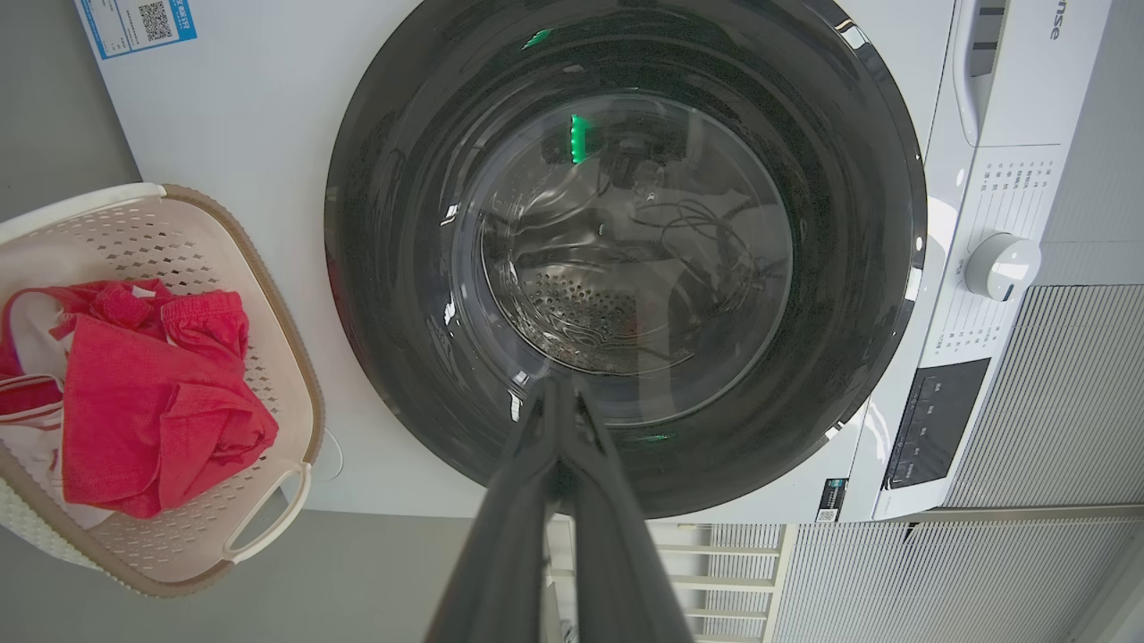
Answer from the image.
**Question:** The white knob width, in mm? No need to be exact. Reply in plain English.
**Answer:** I'd say 50 mm.

